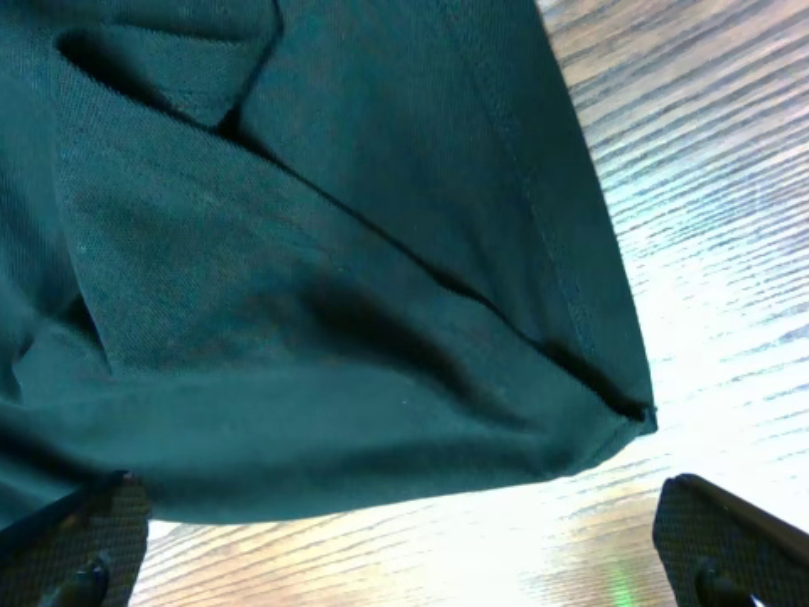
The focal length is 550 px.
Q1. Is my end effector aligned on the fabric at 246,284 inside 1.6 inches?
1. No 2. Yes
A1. 1. No

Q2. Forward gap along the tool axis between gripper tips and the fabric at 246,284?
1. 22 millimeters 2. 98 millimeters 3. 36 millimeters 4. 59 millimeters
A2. 2. 98 millimeters

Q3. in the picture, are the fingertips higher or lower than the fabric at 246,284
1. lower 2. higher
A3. 1. lower

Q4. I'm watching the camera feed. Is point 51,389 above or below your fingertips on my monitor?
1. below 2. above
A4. 2. above

